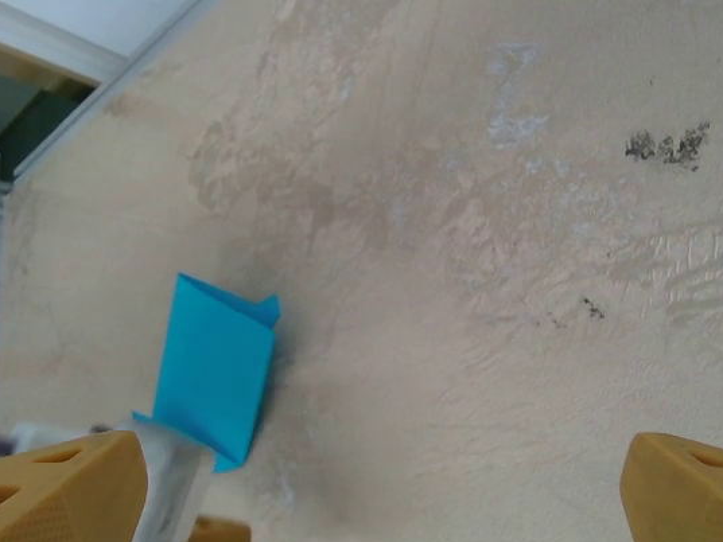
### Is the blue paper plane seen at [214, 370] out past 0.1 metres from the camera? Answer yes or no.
yes

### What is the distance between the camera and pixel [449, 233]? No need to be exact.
0.28 metres

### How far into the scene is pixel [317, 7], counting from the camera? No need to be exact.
0.37 metres

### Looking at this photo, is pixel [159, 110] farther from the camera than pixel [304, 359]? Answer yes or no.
yes

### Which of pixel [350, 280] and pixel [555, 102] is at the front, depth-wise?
pixel [555, 102]

